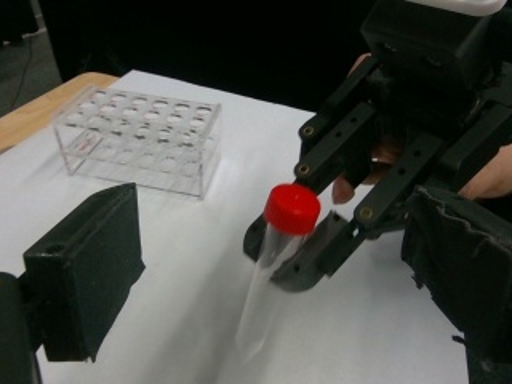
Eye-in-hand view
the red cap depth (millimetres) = 135
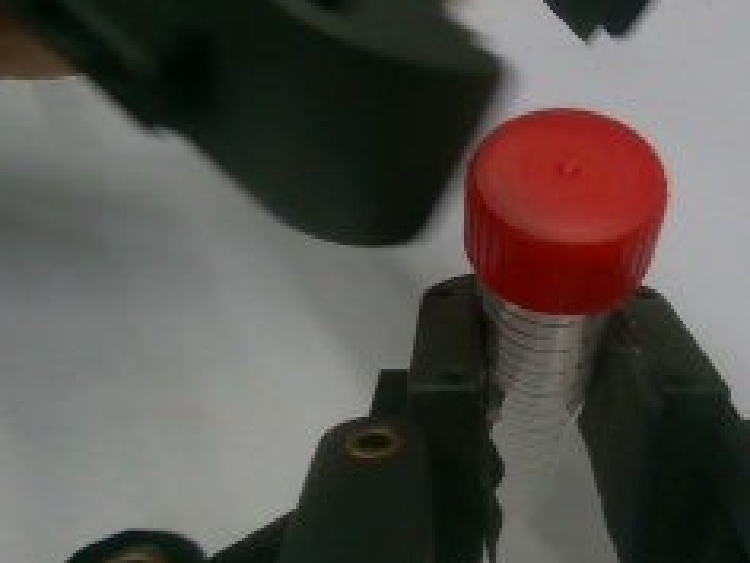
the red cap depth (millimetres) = 64
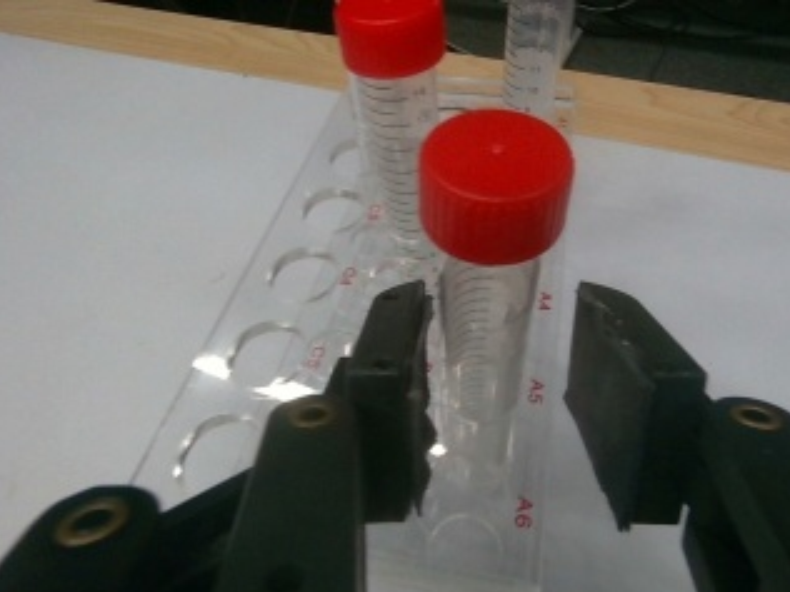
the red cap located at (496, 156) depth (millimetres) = 70
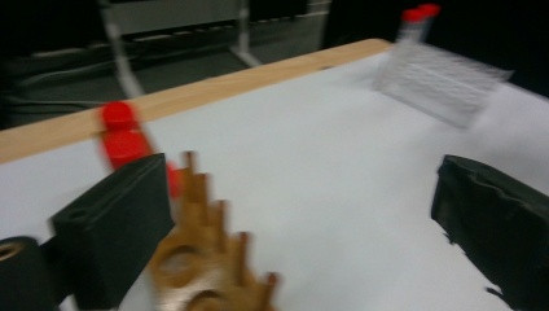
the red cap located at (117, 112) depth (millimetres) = 160
